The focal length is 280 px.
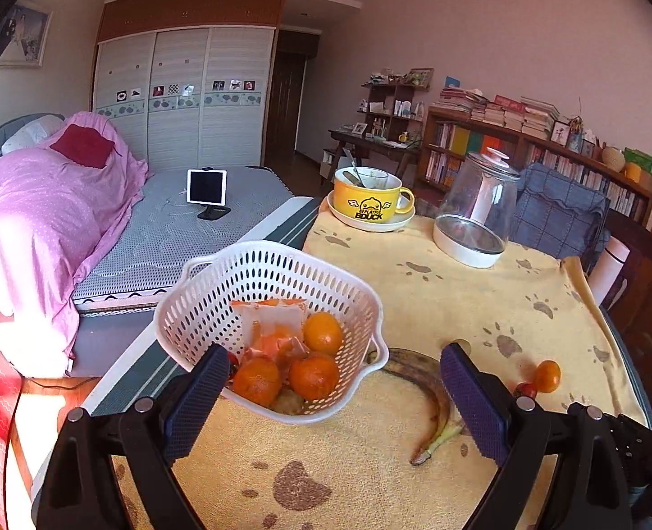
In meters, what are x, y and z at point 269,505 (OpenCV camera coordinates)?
(-0.042, 0.171, 0.139)

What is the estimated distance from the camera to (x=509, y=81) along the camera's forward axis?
1.219 metres

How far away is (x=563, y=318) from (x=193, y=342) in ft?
1.801

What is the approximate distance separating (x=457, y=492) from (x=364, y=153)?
320.0 cm

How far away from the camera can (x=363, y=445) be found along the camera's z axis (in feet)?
0.632

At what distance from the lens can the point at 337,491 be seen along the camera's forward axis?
0.512 feet

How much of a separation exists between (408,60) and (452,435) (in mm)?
2983

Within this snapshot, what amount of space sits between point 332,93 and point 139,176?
3069 mm

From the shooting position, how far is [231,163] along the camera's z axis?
3.304 metres

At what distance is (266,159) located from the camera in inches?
159.93

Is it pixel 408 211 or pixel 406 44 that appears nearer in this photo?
pixel 408 211

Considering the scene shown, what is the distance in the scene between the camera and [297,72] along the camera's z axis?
14.665 ft

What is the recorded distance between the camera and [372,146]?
2.169 metres

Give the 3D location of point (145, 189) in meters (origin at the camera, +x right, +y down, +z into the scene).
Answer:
(-1.289, -0.547, 1.631)

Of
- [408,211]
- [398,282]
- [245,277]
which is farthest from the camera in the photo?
[408,211]

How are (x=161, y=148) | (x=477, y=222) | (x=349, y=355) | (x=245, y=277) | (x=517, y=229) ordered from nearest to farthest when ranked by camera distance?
1. (x=349, y=355)
2. (x=245, y=277)
3. (x=477, y=222)
4. (x=517, y=229)
5. (x=161, y=148)

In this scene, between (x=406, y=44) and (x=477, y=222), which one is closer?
(x=477, y=222)

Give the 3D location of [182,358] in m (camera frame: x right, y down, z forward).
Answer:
(-0.096, 0.061, 0.160)

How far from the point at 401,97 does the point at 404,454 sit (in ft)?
8.736

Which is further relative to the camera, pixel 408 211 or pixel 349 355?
pixel 408 211

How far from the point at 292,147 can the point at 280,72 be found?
1582 millimetres

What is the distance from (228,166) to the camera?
10.836 ft

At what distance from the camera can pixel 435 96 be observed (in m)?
1.910
